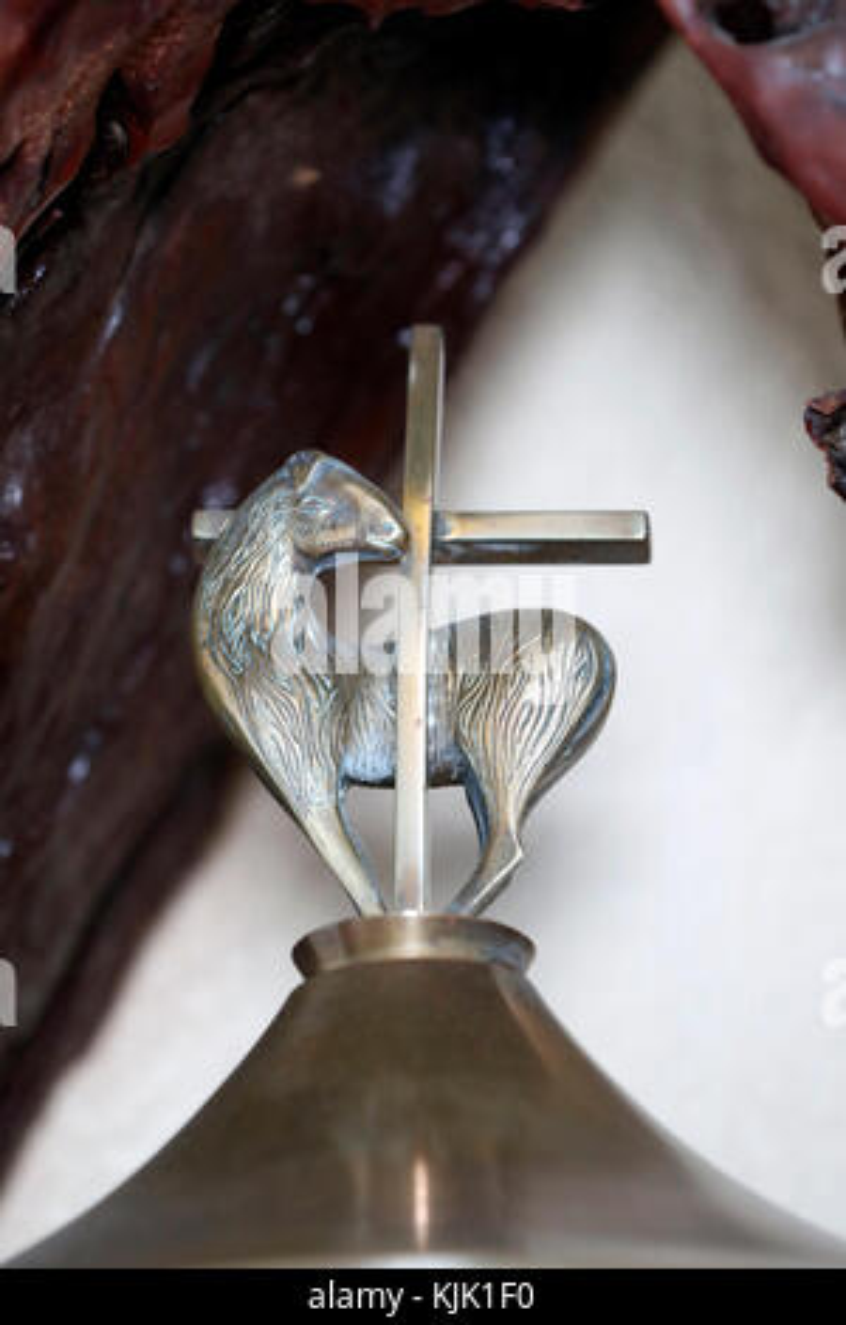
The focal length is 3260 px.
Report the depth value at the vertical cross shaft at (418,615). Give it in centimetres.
48.4
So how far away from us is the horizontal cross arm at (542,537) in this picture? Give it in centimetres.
49.0
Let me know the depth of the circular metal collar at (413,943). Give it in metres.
0.457
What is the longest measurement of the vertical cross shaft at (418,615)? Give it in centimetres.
8.6
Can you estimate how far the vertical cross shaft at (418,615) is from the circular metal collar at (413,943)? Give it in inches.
2.1
